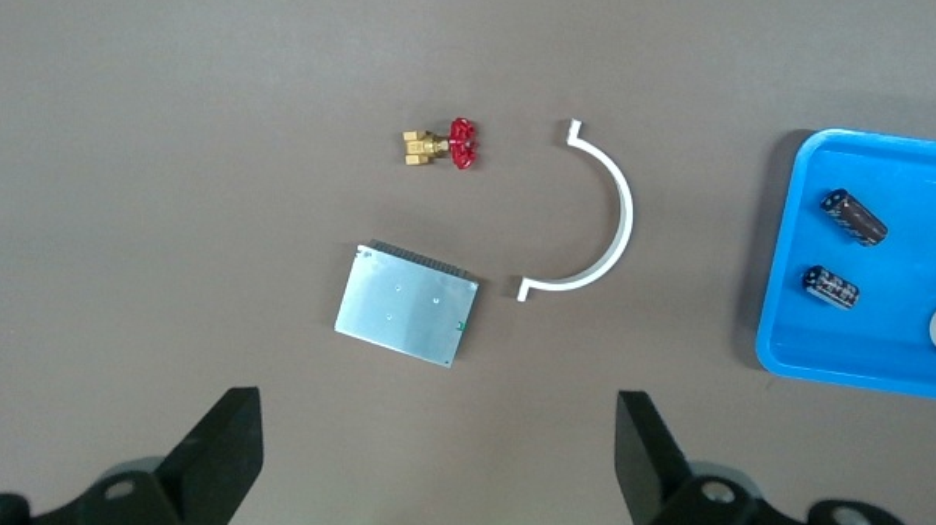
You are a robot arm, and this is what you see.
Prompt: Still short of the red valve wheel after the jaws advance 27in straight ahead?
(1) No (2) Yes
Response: (1)

